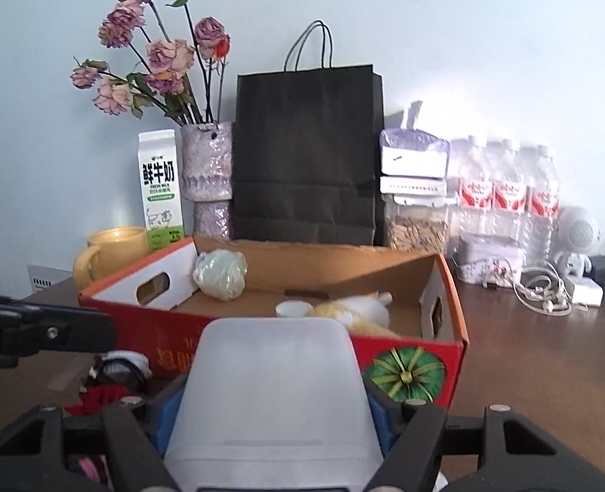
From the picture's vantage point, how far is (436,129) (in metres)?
0.647

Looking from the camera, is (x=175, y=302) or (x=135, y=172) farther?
(x=135, y=172)

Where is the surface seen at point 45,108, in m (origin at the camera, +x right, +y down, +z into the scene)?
(-0.791, -0.463, 0.977)

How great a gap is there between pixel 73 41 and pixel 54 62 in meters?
0.110

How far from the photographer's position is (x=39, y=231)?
111.4 centimetres

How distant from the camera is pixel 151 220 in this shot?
0.692 metres

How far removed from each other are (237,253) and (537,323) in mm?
394

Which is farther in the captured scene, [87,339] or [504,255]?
[504,255]

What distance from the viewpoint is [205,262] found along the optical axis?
1.545ft

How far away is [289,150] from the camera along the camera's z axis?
0.650 metres

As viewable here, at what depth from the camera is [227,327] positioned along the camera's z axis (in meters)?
0.130

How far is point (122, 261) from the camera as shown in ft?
1.682

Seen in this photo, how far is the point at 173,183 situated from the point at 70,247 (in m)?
0.626

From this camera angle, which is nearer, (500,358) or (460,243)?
(500,358)

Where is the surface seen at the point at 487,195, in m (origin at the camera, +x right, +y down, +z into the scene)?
(0.313, -0.092, 0.602)

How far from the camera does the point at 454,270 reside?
601 mm

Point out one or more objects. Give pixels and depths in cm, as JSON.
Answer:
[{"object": "red cardboard box", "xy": [408, 348], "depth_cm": 24.5}, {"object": "white translucent plastic container", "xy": [273, 363], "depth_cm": 11.4}]

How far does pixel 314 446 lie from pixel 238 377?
3.3cm
